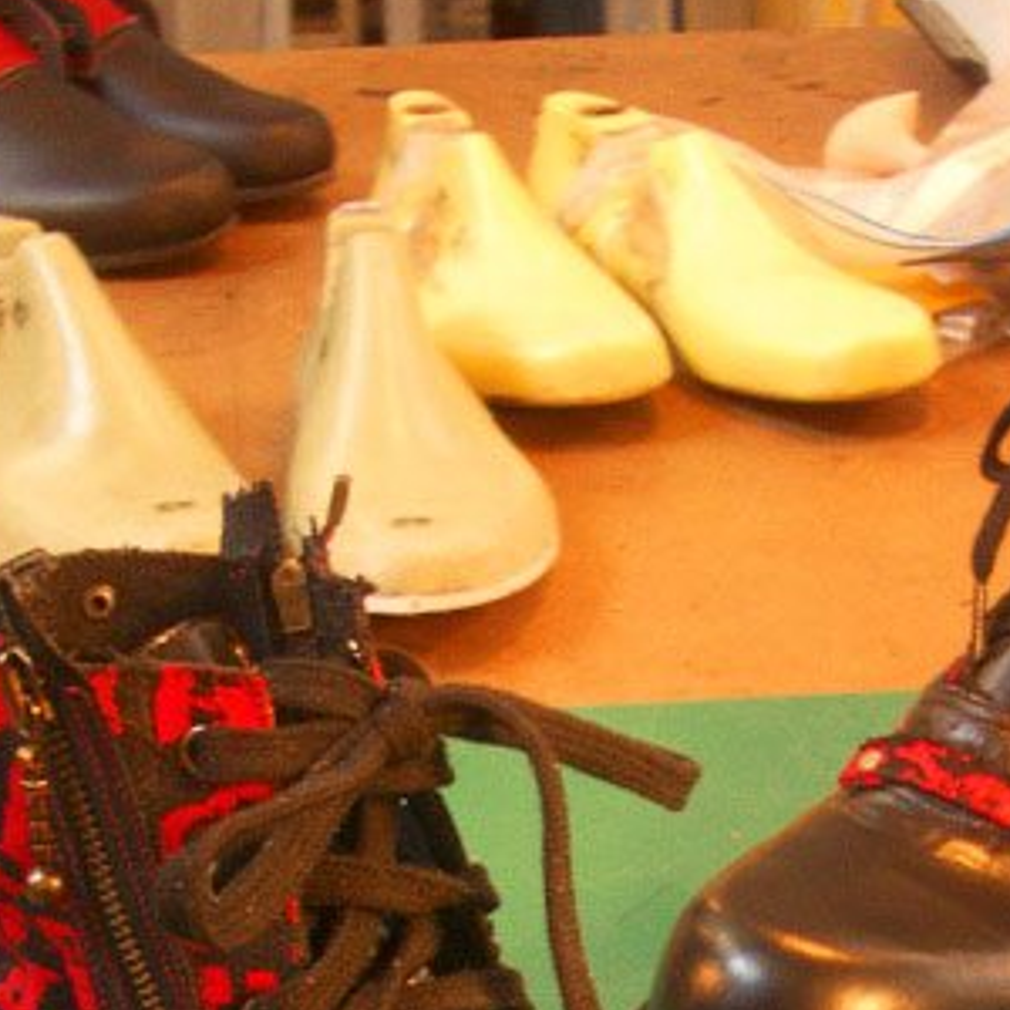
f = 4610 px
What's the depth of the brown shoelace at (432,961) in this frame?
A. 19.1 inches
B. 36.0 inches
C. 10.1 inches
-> B. 36.0 inches
